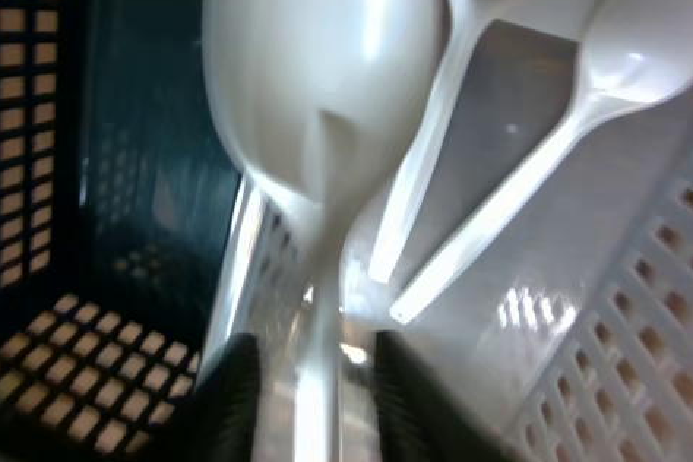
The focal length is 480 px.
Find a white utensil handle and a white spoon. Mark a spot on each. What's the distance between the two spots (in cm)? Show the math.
White utensil handle: pixel (474, 236), depth ≈ 18.2 cm
White spoon: pixel (674, 10), depth ≈ 14.1 cm
Difference in the image plane ≈ 8.5 cm
Depth difference = 18.2 - 14.1 = 4.1 cm
Straight-line distance = sqrt(difference in the image plane^2 + depth difference^2) = sqrt(8.5^2 + 4.1^2) = 9.4 cm
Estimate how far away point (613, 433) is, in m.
0.146
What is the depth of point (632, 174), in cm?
15.8
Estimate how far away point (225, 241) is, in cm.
21.1
